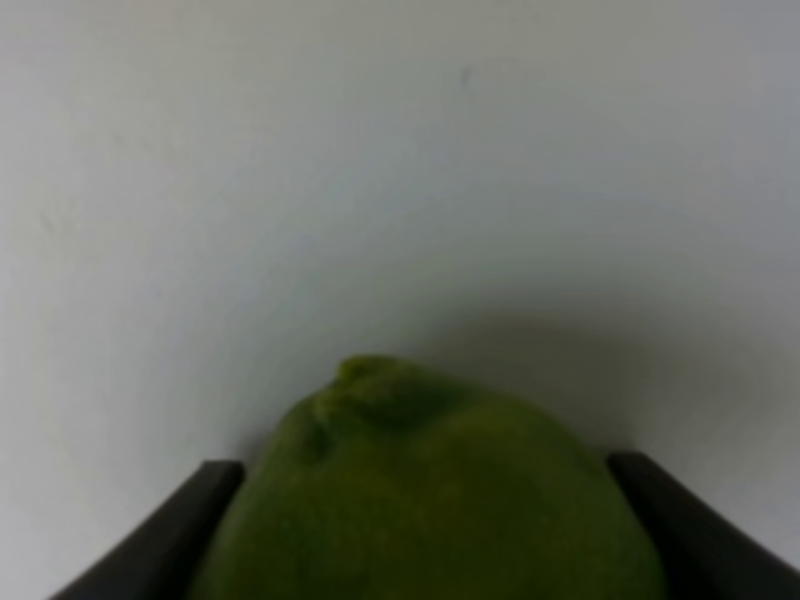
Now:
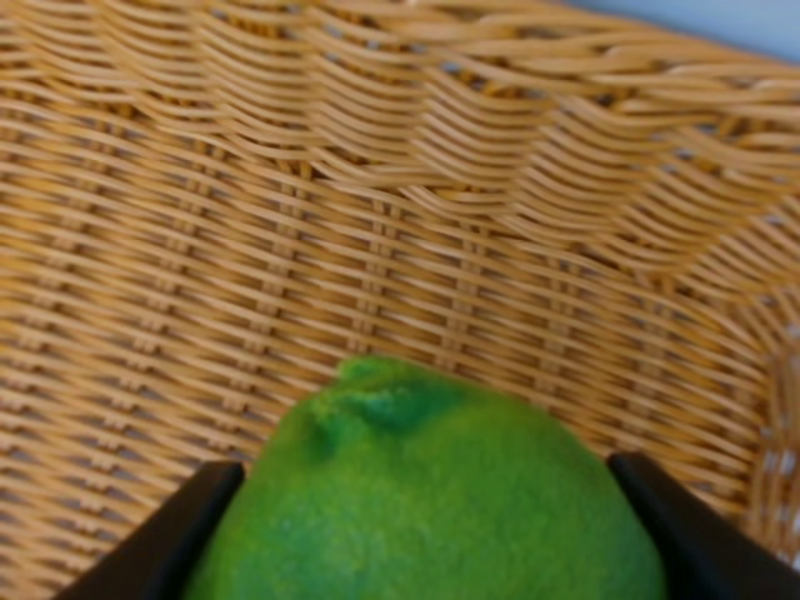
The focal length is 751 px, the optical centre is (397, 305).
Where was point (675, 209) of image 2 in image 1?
out of view
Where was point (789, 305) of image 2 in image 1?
out of view
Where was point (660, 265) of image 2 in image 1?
out of view
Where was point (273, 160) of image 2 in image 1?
out of view
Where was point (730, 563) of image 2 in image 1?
on the gripper
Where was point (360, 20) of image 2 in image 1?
out of view
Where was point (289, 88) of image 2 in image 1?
out of view
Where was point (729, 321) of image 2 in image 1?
out of view
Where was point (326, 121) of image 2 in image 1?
out of view
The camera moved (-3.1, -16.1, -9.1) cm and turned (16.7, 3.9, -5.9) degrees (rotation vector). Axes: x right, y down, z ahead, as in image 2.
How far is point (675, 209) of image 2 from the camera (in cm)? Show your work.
Match in image 1: out of view, so can't triangulate
Estimated depth ≈ 16.9 cm
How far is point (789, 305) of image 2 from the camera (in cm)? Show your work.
Match in image 1: out of view, so can't triangulate
Estimated depth ≈ 18.2 cm
